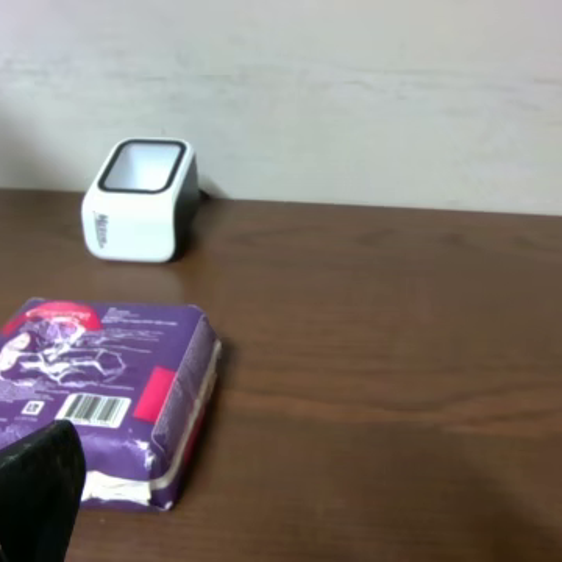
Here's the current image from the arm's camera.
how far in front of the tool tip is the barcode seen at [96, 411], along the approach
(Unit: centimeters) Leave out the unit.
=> 12.1
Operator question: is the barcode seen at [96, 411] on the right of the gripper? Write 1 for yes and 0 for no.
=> 0
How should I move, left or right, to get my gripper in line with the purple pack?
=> left
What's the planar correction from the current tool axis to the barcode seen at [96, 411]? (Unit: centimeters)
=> left 11.3, down 8.7
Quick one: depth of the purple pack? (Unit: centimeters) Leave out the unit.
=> 26.7
